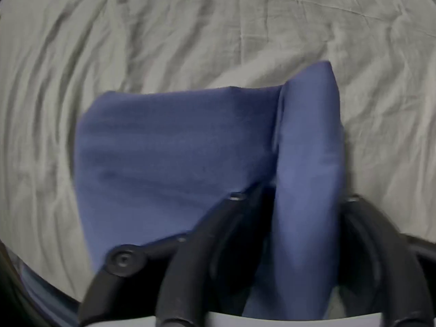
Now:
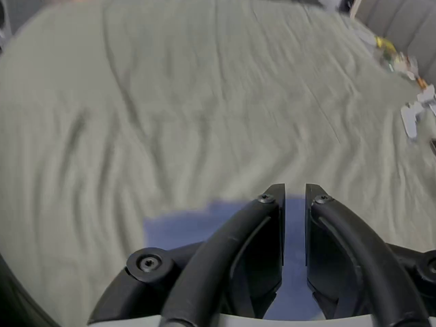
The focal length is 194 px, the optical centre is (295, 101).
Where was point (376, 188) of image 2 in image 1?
[412, 128]
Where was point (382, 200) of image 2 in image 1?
[416, 144]
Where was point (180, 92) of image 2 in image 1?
out of view
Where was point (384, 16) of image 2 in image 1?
out of view
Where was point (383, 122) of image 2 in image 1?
[430, 56]
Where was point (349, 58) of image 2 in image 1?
out of view
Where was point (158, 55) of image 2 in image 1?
out of view
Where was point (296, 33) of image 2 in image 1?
out of view
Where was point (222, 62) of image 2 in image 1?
out of view
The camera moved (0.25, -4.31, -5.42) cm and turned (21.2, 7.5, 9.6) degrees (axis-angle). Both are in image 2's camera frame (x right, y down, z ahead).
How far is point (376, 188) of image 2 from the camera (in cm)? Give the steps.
In image 1: (412, 128)
Lens distortion: too large to triangulate
Depth ≈ 24.4 cm
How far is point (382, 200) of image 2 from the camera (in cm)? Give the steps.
In image 1: (416, 144)
Lens distortion: too large to triangulate
Depth ≈ 23.2 cm
